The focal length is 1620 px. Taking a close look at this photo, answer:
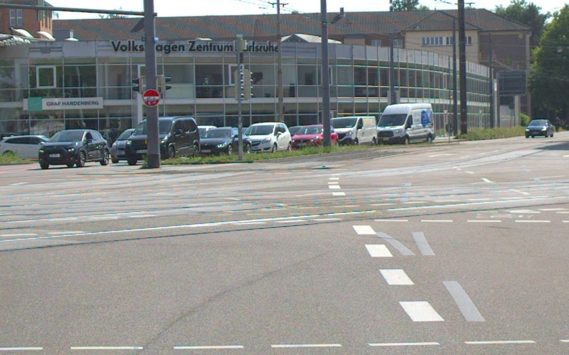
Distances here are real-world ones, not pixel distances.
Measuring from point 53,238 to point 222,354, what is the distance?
10.4 m

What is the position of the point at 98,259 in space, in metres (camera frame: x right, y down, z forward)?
(-2.13, 0.93, 18.56)

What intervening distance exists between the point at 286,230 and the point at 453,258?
166 inches

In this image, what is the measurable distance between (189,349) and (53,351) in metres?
0.95

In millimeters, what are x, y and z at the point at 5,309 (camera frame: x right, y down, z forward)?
(-2375, 1119, 13780)

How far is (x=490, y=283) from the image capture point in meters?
16.0

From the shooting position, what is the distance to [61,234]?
22.4 metres

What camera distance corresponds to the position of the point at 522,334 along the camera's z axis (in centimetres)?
1217

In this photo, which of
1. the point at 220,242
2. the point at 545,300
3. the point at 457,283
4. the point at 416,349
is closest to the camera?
the point at 416,349

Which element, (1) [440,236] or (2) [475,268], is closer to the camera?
(2) [475,268]

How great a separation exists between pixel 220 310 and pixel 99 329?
169cm

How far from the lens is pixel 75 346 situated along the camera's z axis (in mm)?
11418

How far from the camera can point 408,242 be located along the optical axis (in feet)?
67.2

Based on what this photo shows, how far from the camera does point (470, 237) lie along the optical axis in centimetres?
2112

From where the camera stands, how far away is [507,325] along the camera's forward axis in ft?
42.1

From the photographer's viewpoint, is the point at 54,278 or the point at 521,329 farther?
the point at 54,278

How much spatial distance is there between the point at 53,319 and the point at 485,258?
706 cm

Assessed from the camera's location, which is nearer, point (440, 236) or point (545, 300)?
point (545, 300)

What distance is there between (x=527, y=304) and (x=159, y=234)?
8.47m

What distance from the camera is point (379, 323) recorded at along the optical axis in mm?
12949

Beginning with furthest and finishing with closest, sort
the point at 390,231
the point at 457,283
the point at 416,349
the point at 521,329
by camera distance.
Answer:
the point at 390,231, the point at 457,283, the point at 521,329, the point at 416,349

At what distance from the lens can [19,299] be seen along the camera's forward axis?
14.6 m

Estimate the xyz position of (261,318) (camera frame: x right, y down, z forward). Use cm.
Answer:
(-19, 115, 1328)
